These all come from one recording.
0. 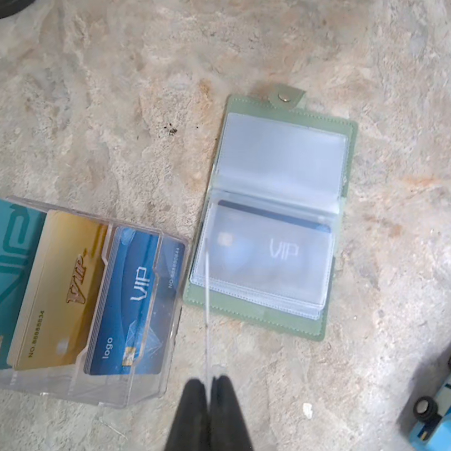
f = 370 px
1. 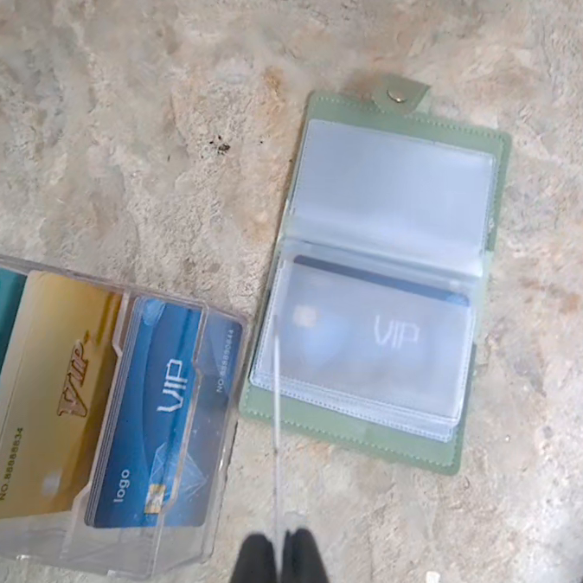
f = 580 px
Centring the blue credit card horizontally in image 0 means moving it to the right.
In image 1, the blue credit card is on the left.
